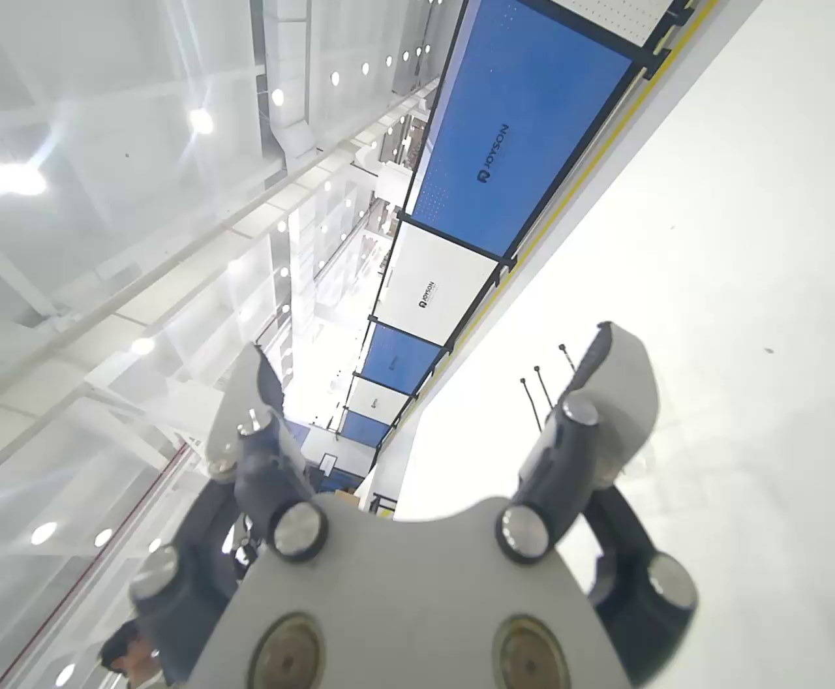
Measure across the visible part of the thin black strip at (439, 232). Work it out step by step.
True span ≈ 110.1 cm
Opposite edges: (397, 213), (509, 264)
Span in pixels = √((509 − 397)² + (264 − 213)²) = 123 px
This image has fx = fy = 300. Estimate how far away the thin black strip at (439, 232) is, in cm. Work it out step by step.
Depth = focal length × true span / span in pixels = 300 × 110.1 / 123 = 268.5 cm
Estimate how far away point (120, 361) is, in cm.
506.2
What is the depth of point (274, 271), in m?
8.222
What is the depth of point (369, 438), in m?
5.510
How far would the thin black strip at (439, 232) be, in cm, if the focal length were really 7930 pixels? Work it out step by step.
Depth = focal length × true span / span in pixels = 7930 × 110.1 / 123 = 7098.3 cm
